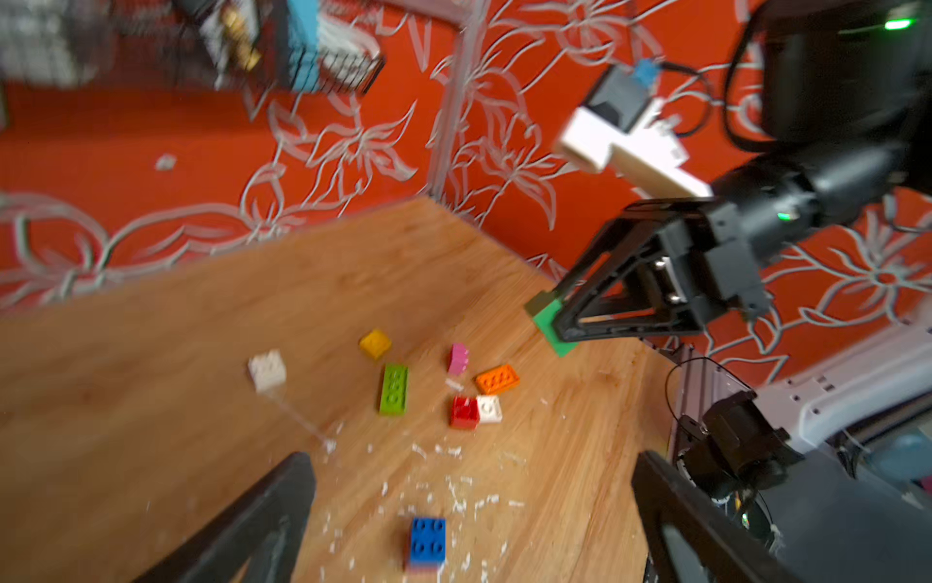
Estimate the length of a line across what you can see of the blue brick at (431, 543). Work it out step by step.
Real span ~ 3.3 cm
Opposite edges: (409, 543), (445, 543)
Span in the image = 445 - 409 = 36 px
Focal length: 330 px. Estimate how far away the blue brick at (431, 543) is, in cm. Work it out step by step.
Depth = focal length * real span / span in the image = 330 * 3.3 / 36 = 30.2 cm
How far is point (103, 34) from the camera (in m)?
0.246
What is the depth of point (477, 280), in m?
0.675
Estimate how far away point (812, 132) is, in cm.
20.1
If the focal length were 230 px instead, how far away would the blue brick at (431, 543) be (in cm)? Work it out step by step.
Depth = focal length * real span / span in the image = 230 * 3.3 / 36 = 21.1 cm
